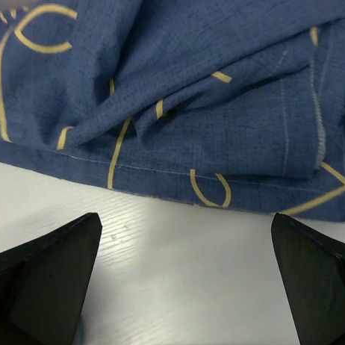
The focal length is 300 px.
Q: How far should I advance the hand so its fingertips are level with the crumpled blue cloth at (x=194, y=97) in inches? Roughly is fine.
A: About 3 in.
